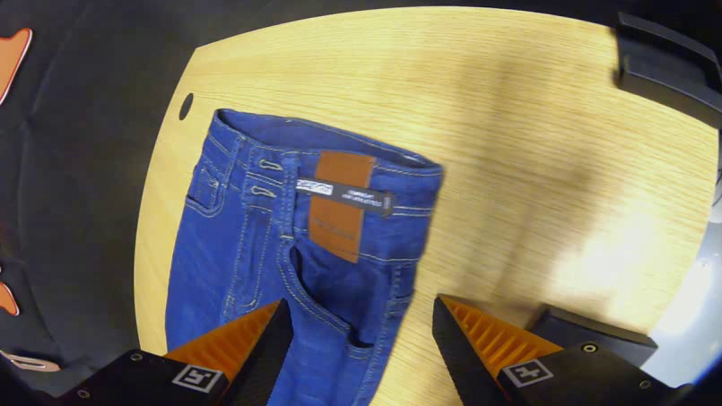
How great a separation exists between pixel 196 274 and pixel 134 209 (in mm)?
346

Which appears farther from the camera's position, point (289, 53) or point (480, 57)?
point (289, 53)

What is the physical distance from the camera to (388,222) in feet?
0.467

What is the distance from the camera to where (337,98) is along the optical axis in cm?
20.8

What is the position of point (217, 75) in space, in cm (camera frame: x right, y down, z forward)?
(-20.9, -20.7, 34.1)

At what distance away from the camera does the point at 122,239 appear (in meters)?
0.460

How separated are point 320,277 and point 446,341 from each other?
0.287 feet

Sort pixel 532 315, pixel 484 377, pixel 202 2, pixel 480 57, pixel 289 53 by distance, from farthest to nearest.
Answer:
pixel 202 2
pixel 289 53
pixel 480 57
pixel 532 315
pixel 484 377

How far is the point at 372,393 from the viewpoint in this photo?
0.155 meters

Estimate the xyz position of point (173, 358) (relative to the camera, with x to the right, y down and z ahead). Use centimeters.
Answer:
(-7.0, 6.9, 7.6)

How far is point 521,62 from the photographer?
5.26 inches

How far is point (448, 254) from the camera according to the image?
0.153 m

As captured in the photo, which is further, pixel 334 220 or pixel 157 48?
pixel 157 48

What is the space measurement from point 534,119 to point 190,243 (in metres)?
0.367

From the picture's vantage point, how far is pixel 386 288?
14.9 centimetres

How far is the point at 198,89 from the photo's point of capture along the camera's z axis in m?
0.371

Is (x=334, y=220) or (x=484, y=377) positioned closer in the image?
(x=484, y=377)

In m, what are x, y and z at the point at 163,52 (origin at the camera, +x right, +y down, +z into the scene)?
(-0.374, -0.317, 0.374)

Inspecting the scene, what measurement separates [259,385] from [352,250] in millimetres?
91

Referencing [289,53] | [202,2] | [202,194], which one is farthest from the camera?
[202,2]

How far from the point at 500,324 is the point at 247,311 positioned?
0.203 meters

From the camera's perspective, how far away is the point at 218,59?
0.353 meters

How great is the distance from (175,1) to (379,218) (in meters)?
0.582
